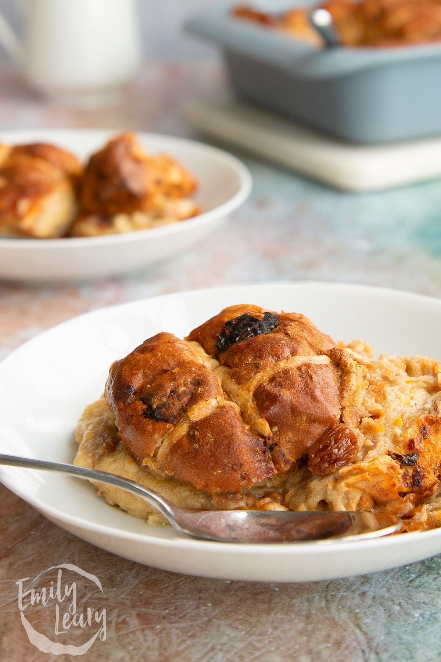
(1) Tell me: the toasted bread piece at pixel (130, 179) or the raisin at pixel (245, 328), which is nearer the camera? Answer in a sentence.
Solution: Out of the toasted bread piece at pixel (130, 179) and the raisin at pixel (245, 328), closest to the camera is the raisin.
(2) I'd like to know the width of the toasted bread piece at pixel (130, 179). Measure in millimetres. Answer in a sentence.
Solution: A gripper closing on the toasted bread piece at pixel (130, 179) needs an opening of about 57 millimetres.
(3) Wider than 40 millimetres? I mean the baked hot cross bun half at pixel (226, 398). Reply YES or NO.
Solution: YES
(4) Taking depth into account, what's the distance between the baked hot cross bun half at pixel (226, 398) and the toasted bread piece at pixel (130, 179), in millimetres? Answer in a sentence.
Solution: The direct distance between the baked hot cross bun half at pixel (226, 398) and the toasted bread piece at pixel (130, 179) works out to 263 millimetres.
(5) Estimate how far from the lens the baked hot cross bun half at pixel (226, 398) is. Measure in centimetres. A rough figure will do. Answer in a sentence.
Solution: The z-distance from the camera to the baked hot cross bun half at pixel (226, 398) is 37 centimetres.
